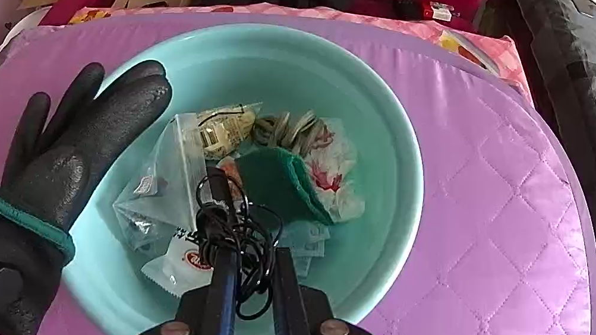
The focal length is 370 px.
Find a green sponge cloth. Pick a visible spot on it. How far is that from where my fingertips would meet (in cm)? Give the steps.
Where the fingertips would meet: at (256, 265), depth ≈ 12.9 cm
Green sponge cloth: at (274, 174), depth ≈ 26.5 cm
Forward = object depth − fingertip depth = 26.5 − 12.9 = 13.6 cm
Right of the fingertips ≈ 1.4 cm
Down from the fingertips ≈ -2.9 cm
Total distance = √(forward² + right² + down²) = √(13.6² + 1.4² + (-2.9)²) = 14.0 cm
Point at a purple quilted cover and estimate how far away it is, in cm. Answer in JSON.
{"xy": [502, 279], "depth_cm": 25.2}
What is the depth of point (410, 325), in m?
0.253
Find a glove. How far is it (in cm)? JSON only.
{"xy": [16, 226], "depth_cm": 11.4}
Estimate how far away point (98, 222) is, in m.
0.271
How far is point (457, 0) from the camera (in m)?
0.909
